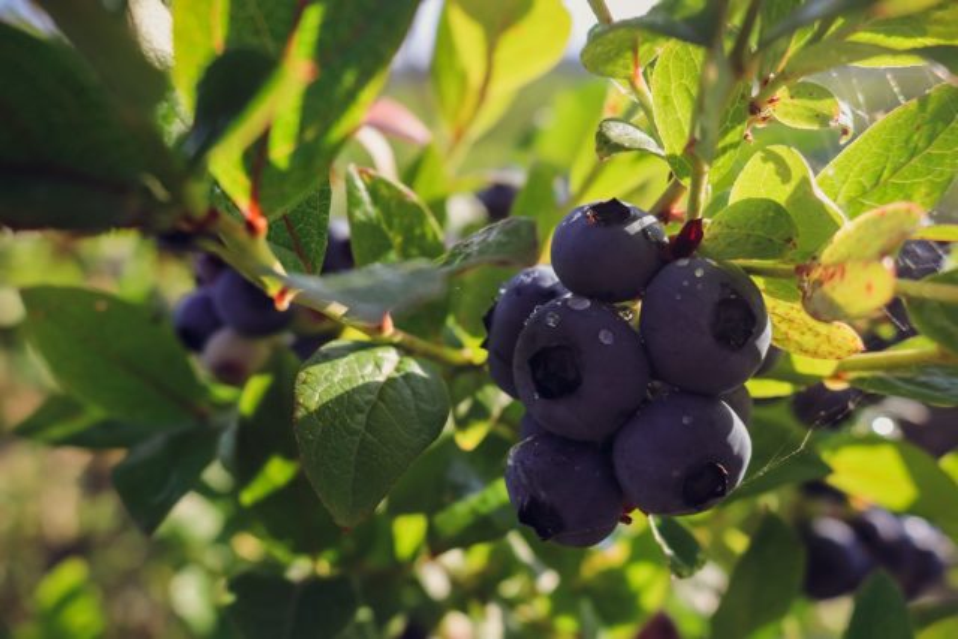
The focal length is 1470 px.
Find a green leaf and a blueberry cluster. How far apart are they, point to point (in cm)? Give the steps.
Green leaf: pixel (114, 356), depth: about 24.3 cm
Blueberry cluster: pixel (624, 376), depth: about 16.2 cm
Gap in the image plane: about 7.6 cm
Depth gap = 24.3 - 16.2 = 8.1 cm
Straight-line distance = sqrt(gap in the image plane^2 + depth gap^2) = sqrt(7.6^2 + 8.1^2) = 11.1 cm
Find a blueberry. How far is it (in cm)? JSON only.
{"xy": [580, 368], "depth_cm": 16.0}
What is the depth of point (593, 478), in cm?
16.9
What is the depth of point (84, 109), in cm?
13.4
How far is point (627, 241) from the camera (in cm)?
16.3
